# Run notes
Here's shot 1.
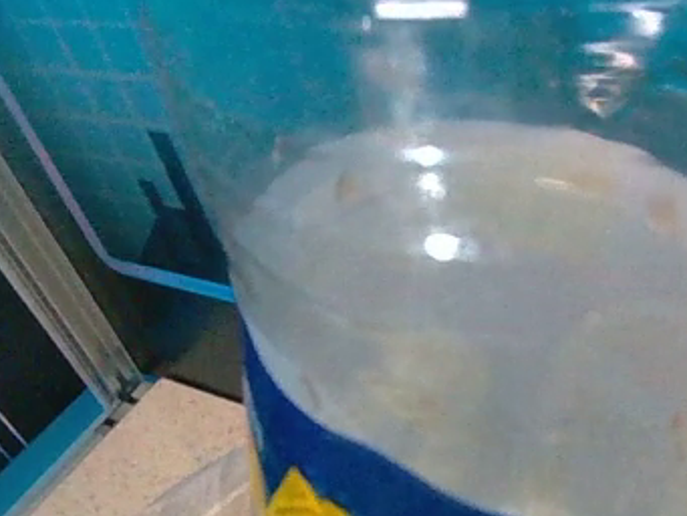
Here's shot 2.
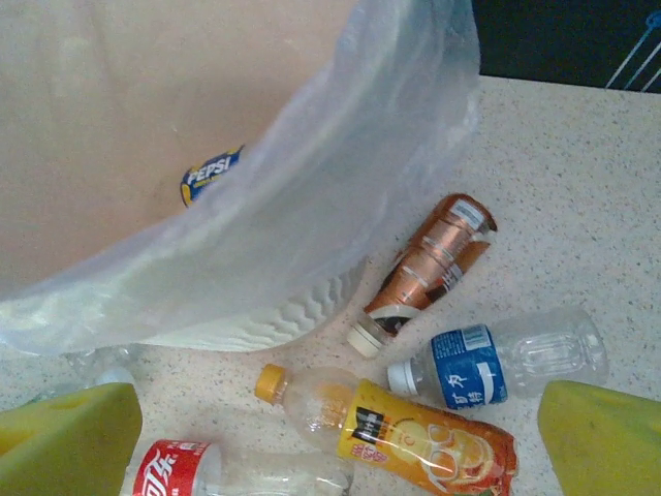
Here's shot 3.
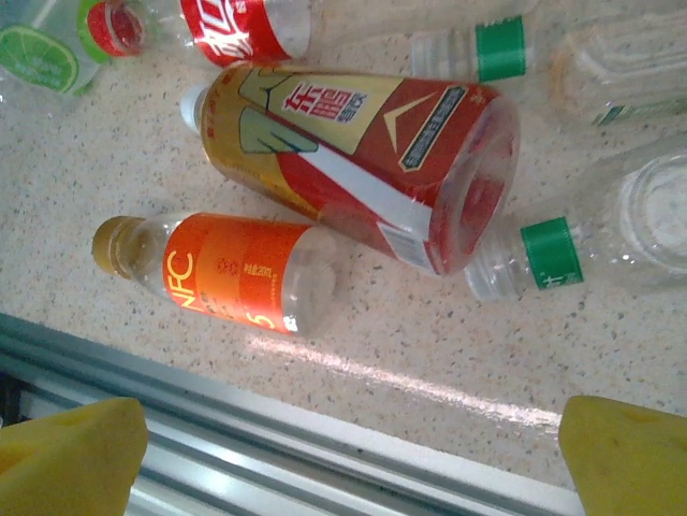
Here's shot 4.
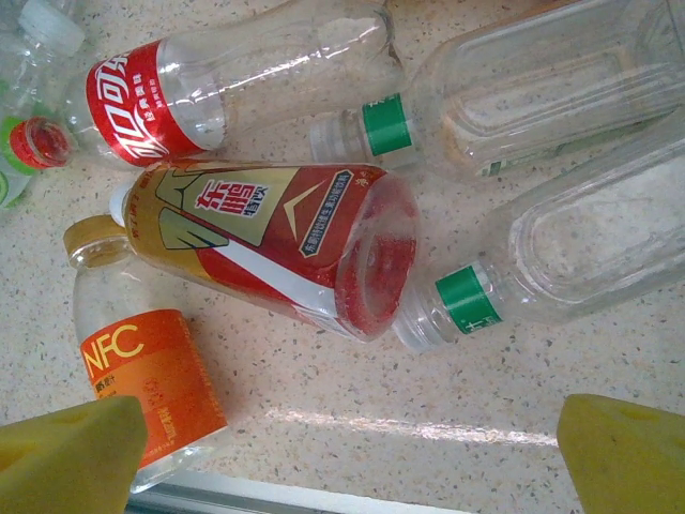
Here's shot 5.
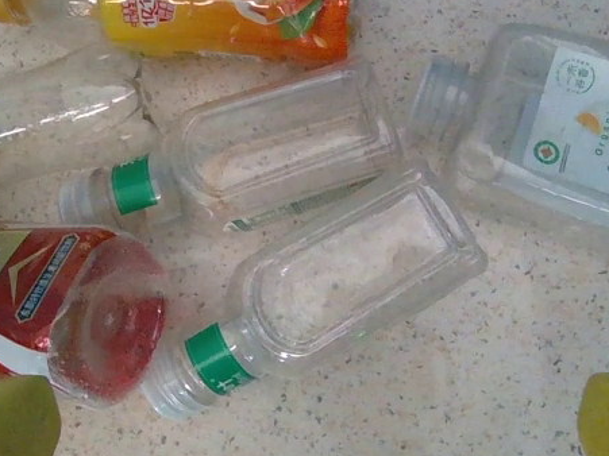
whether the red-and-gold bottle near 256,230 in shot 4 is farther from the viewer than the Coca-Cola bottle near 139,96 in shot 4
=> no
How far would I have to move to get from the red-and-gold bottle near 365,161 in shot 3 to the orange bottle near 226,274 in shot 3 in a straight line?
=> Approximately 9.5 centimeters.
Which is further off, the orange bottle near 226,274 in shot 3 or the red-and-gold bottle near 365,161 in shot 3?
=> I'd go with the orange bottle.
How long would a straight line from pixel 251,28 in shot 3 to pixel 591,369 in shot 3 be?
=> It's about 24.1 centimeters.
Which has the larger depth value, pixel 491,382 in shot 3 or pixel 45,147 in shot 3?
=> Pixel 45,147 in shot 3.
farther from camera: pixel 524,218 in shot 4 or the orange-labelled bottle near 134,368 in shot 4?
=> The orange-labelled bottle near 134,368 in shot 4.
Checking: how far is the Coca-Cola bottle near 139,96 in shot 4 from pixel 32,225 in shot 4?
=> Just about 17.3 centimeters.
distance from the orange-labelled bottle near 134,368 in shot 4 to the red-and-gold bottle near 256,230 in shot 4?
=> It comes to 11.4 centimeters.
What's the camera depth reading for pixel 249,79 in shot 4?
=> 21.2 centimeters from the camera.
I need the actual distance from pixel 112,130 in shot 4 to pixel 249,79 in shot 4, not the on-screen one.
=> Estimated: 7.9 centimeters.
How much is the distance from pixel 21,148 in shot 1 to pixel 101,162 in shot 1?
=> Looks like 9.5 centimeters.
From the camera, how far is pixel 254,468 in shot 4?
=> Roughly 26.4 centimeters.
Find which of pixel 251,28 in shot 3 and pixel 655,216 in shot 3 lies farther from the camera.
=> It would be pixel 251,28 in shot 3.
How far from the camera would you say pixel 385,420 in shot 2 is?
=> Close to 29.9 centimeters.
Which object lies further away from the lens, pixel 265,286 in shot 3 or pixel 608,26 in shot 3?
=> Pixel 265,286 in shot 3, I'd say.
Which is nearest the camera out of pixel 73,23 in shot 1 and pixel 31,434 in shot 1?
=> Pretty sure it's pixel 73,23 in shot 1.
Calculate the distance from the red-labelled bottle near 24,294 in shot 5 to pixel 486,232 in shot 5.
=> They're about 21.5 centimeters apart.
